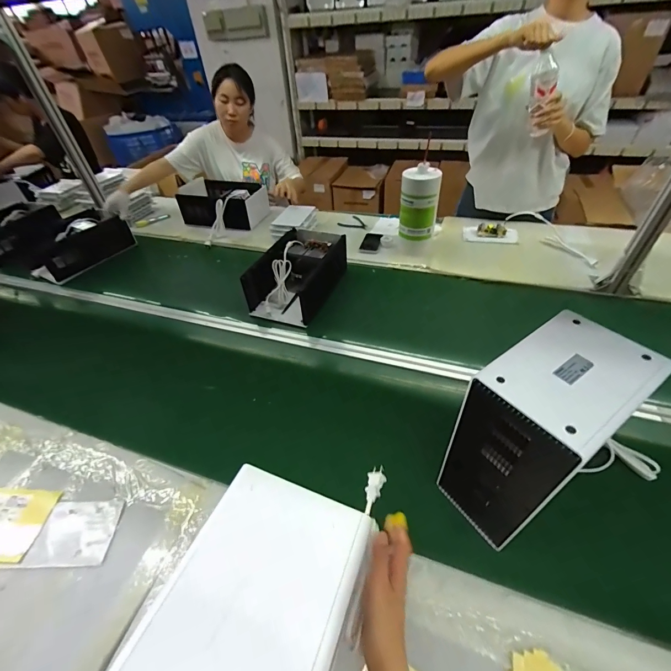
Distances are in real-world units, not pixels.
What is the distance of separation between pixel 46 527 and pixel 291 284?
2.725 ft

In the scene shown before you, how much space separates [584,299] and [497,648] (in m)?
0.945

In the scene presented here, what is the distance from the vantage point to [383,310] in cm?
108.3

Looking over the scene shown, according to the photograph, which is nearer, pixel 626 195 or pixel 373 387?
pixel 373 387

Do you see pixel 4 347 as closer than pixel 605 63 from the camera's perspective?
No

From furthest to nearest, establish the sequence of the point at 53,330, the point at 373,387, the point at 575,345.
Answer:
the point at 53,330, the point at 373,387, the point at 575,345

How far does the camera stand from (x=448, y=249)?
1.295m

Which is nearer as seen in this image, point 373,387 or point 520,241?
point 373,387

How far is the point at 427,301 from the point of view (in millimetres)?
1055

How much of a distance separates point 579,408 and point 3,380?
170.8 cm

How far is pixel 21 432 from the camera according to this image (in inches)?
30.73

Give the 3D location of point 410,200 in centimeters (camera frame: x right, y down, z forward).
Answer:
(25.0, -45.0, 111.1)

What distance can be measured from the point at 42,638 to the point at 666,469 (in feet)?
3.893

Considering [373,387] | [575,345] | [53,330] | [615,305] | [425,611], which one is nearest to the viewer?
[575,345]

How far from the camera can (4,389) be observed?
1.212 metres

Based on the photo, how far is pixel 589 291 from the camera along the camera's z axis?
100.9 centimetres

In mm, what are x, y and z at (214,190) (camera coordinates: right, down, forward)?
(-579, -698, 1598)

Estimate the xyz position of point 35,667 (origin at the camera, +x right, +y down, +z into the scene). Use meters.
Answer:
(-0.468, 0.518, 0.519)

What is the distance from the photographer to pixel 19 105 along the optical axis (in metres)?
1.919

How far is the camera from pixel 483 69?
3.564 feet

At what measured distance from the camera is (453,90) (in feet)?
3.704

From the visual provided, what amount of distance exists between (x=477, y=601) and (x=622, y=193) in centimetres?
195.4

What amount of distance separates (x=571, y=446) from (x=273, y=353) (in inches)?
31.11
